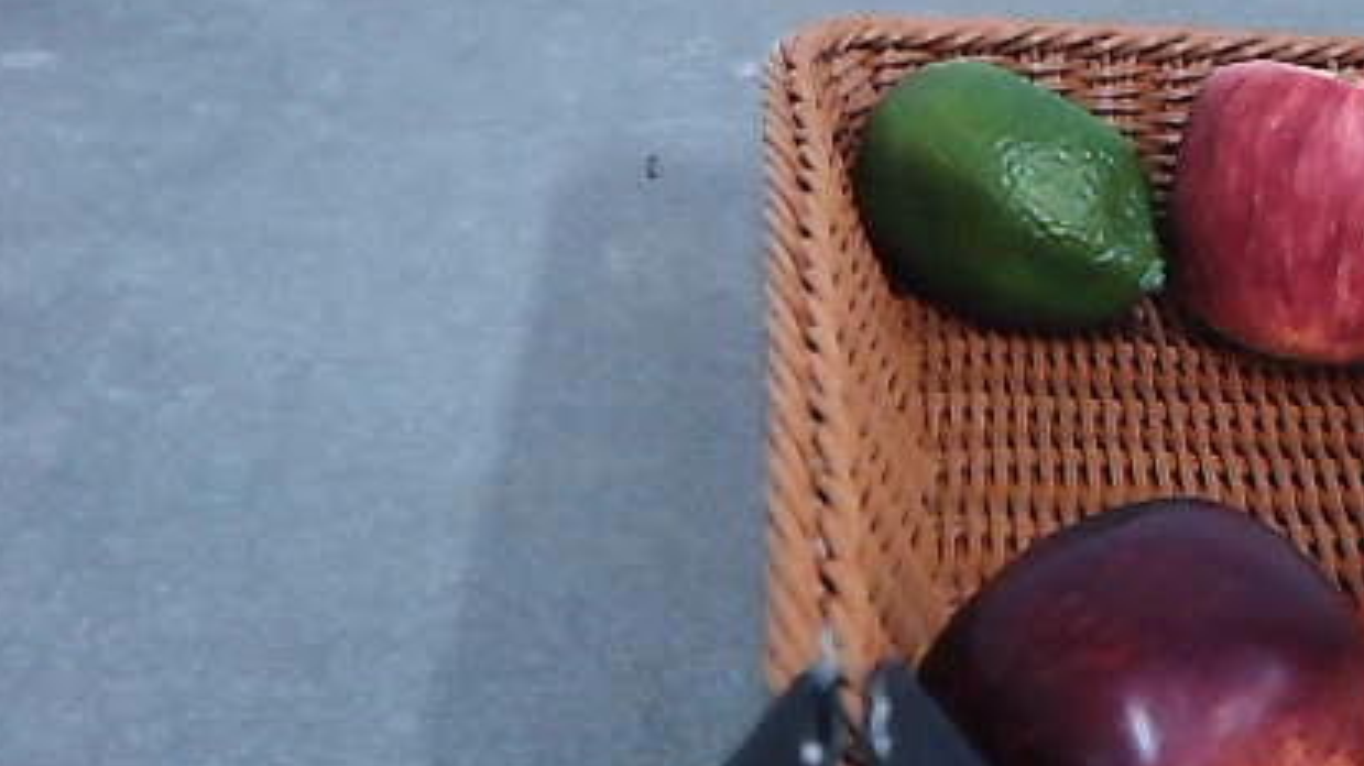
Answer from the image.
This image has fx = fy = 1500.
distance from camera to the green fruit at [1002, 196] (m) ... 0.348
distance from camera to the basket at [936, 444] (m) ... 0.336
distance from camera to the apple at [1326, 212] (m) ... 0.330
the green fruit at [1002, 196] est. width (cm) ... 5.6
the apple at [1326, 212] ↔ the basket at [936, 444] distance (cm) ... 10.0
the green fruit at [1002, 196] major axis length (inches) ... 3.2
